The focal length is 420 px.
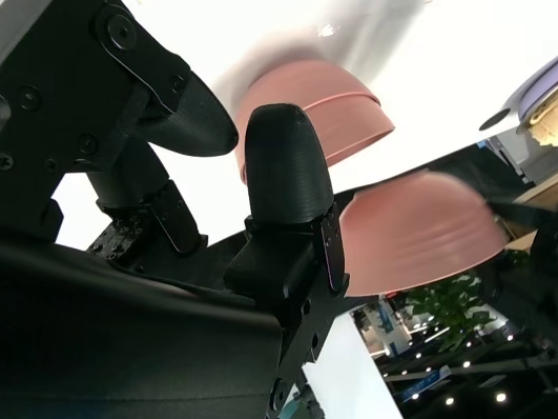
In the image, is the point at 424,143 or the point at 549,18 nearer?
the point at 549,18

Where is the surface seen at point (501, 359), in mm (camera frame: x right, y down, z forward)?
(2454, 1651, 4432)

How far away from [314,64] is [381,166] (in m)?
0.392

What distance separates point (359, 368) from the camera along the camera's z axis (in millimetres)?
2074

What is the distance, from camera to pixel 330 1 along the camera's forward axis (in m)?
0.281

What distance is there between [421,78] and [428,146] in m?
0.263

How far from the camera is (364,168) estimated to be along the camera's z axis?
0.635 metres

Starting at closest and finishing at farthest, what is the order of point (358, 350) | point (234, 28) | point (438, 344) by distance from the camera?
point (234, 28)
point (358, 350)
point (438, 344)

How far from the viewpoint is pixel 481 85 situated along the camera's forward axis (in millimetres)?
549

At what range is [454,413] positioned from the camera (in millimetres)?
4705

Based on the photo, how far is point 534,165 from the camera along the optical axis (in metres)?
1.609

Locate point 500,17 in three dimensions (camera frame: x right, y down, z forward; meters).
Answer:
(0.222, -0.192, 0.405)

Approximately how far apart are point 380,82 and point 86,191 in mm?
292

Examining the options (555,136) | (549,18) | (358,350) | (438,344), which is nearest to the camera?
(549,18)

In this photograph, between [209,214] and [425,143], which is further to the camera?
[425,143]

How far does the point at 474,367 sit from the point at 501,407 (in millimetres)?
462

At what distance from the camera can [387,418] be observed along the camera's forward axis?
6.491 feet

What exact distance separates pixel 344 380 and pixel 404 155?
1.684 meters

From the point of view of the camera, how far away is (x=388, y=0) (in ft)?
1.003

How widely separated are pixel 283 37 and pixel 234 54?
1.44 inches

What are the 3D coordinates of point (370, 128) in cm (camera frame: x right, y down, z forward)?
(6.2, -5.4, 27.8)

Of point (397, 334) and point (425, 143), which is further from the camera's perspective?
point (397, 334)

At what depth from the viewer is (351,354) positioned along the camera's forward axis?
6.898ft
